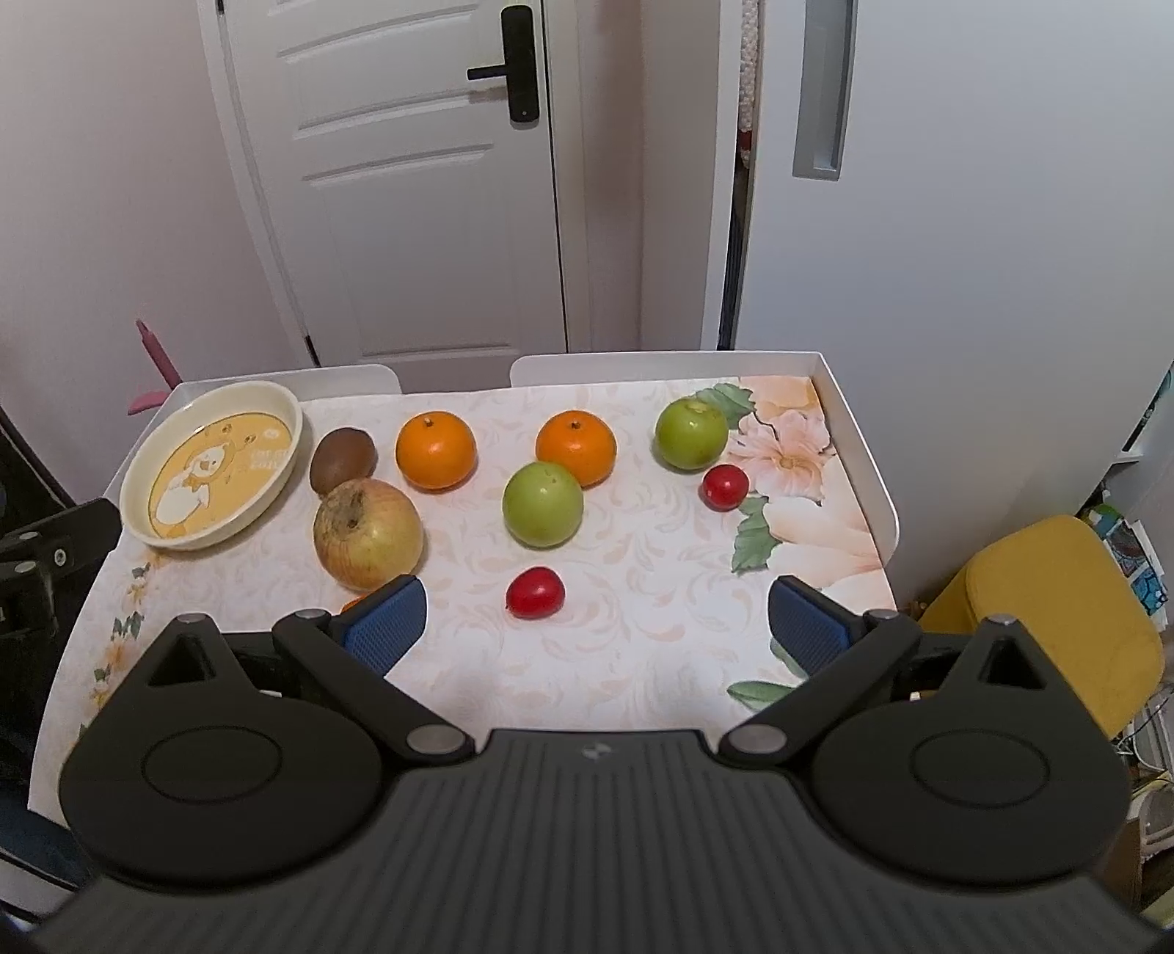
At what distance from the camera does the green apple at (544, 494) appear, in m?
~0.346 m

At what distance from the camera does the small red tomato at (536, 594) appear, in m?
~0.321 m

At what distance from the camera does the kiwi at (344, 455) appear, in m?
~0.397 m

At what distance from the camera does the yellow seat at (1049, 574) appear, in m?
~0.655 m

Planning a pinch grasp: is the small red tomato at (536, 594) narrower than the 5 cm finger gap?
yes

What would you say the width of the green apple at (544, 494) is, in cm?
~5.3 cm

